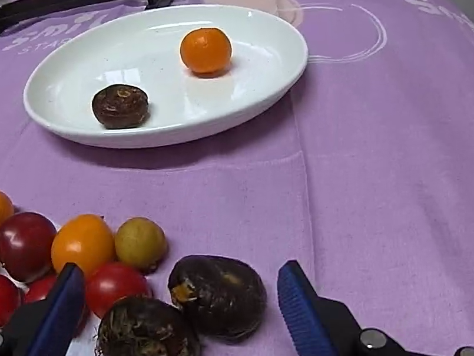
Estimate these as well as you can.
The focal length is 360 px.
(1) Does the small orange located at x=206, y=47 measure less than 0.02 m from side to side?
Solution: No
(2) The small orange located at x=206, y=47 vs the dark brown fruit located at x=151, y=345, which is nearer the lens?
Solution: The dark brown fruit
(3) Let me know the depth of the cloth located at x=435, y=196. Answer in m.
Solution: 0.178 m
